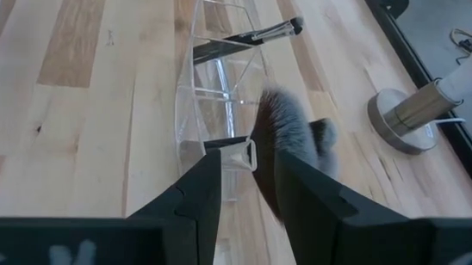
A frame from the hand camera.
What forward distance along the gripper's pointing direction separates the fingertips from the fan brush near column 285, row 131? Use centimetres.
Around 3.6 cm
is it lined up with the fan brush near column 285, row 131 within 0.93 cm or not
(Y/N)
N
